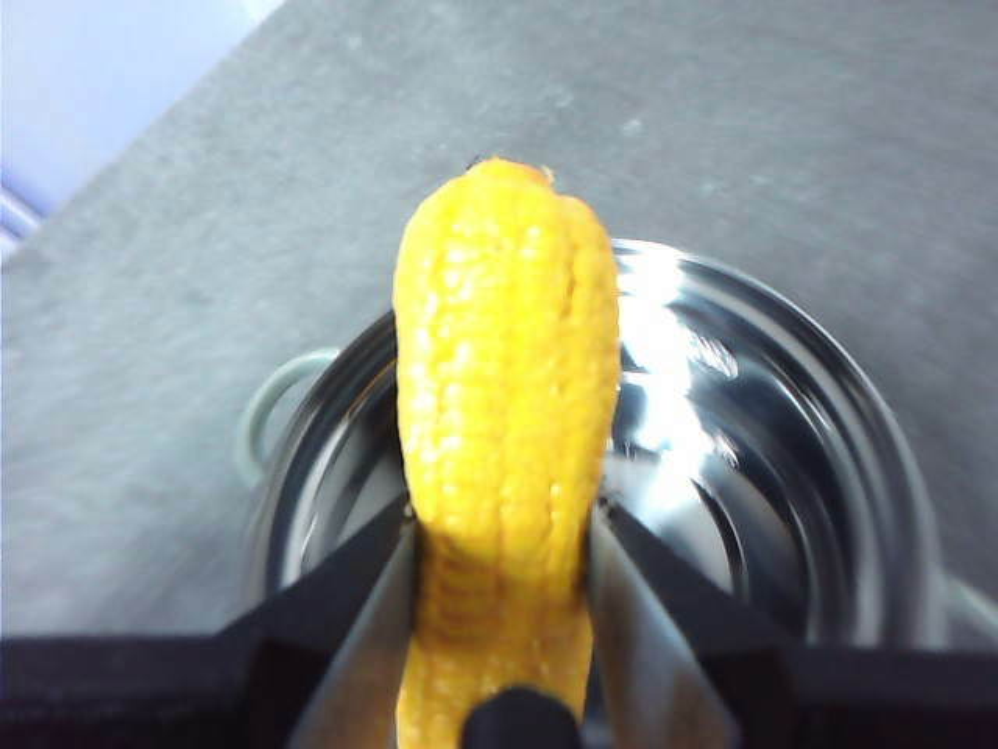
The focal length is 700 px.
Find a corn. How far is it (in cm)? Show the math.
Pixel: (507, 272)
Opposite edges: (404, 454), (602, 453)
Size in the image = sqrt((602 - 404)**2 + (454 - 453)**2) = 198 px
True size ~ 3.3 cm
Distance from the camera = focal length * true size / size in the image = 700 * 3.3 / 198 = 11.7 cm
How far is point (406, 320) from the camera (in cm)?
11.2
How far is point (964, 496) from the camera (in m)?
0.333
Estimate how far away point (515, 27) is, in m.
0.584
